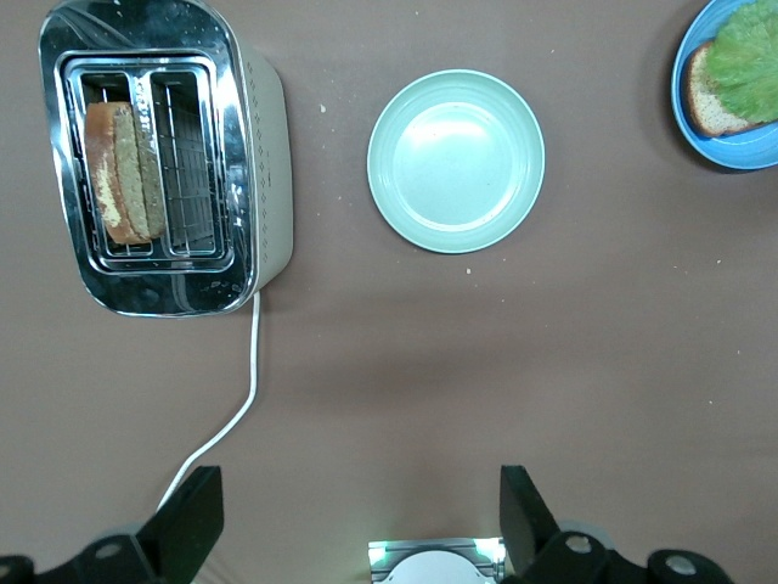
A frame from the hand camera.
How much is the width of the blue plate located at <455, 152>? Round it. 0.20 meters wide.
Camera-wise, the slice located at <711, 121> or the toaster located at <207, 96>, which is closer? The toaster is in front.
